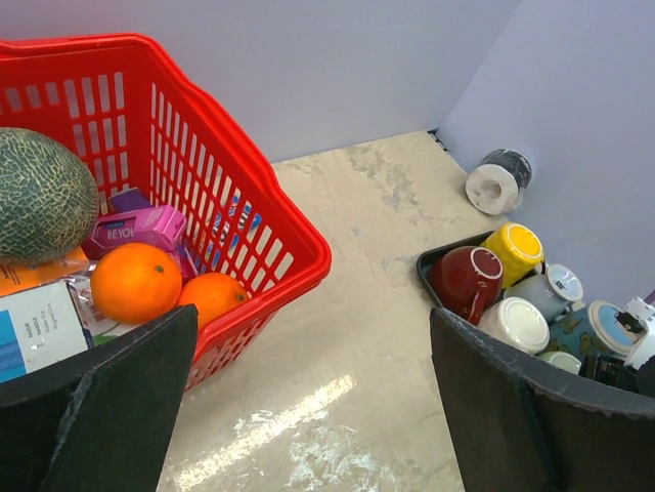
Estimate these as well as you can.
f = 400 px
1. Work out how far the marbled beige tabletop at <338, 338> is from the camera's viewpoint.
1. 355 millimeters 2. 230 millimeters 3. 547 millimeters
3
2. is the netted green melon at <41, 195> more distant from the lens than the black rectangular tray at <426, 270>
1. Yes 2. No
2
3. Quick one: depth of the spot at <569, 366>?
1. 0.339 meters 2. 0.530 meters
2
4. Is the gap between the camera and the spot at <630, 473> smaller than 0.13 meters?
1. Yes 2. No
1
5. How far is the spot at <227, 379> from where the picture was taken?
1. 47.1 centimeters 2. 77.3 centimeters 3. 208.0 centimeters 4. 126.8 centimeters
1
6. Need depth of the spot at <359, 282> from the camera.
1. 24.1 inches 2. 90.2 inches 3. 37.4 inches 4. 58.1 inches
1
